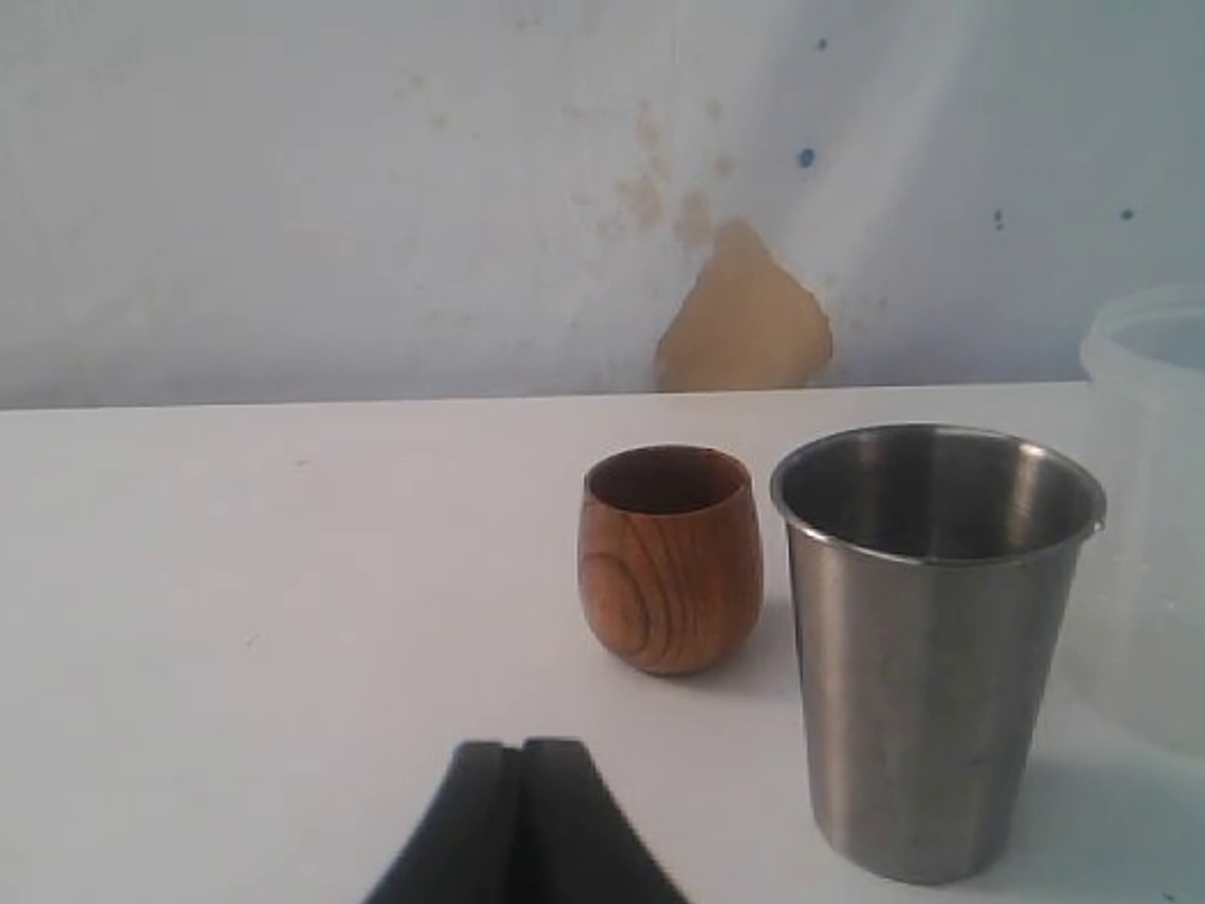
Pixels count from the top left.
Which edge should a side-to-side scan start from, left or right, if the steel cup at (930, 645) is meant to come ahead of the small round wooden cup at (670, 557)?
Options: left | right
right
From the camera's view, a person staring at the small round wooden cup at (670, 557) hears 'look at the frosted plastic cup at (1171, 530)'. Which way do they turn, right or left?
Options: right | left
right
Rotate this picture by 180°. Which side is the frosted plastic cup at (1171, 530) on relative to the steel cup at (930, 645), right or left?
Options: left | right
left
